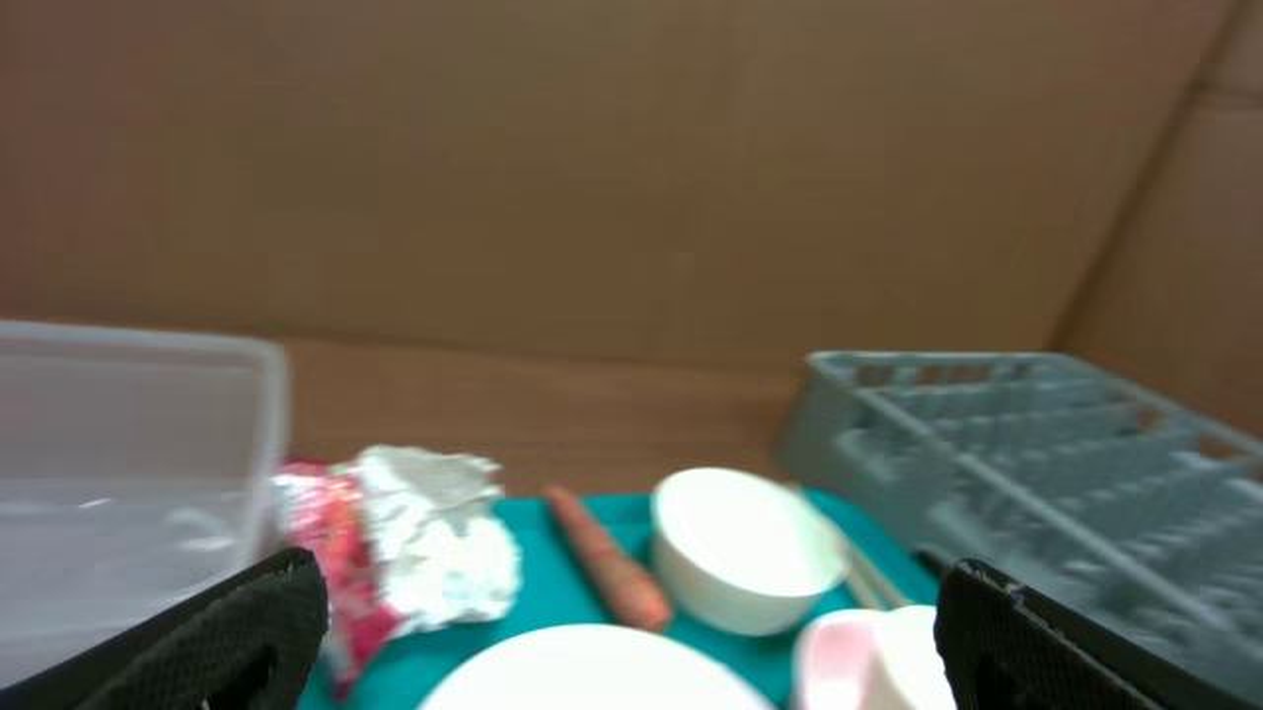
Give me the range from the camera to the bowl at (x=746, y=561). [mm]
It's roughly 409mm from the lens.
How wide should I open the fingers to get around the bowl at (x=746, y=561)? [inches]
roughly 4.6in
